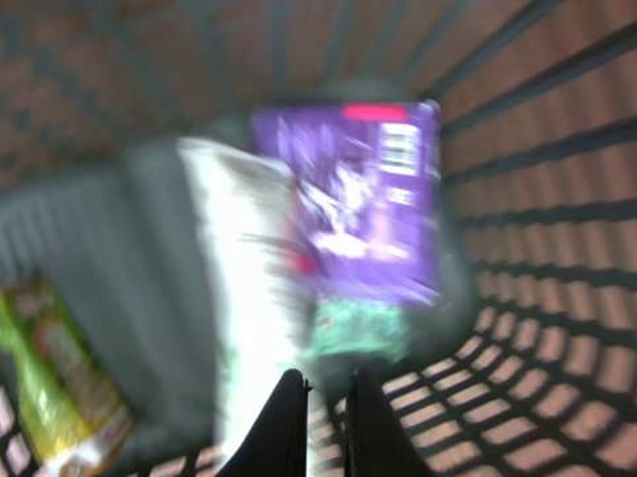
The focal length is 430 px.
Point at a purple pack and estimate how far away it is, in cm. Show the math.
Pixel: (357, 147)
Edge pixels: (345, 104), (345, 296)
Apparent span = 296 − 104 = 192 px
Real span ≈ 12.7 cm
Distance from the camera = focal length × real span ÷ apparent span = 430 × 12.7 ÷ 192 = 28.4 cm
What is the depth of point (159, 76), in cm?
22.6
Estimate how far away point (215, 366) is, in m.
0.330
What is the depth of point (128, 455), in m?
0.320
